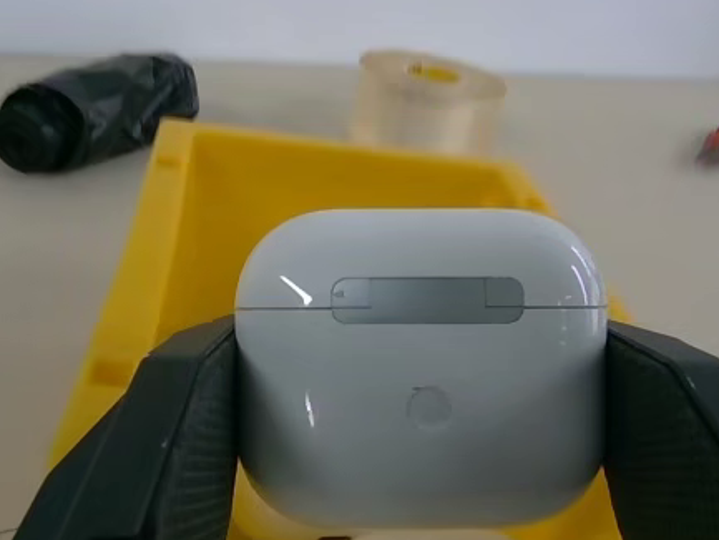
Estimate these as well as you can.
Pixel x=366, y=505 is at a depth of 0.085 m.
Looking through the camera, pixel x=339, y=270 is about 0.086 m away.
From pixel x=339, y=270 to pixel x=482, y=304 it is 0.019 m.
In camera coordinates, pixel x=133, y=98 has a depth of 0.384 m.
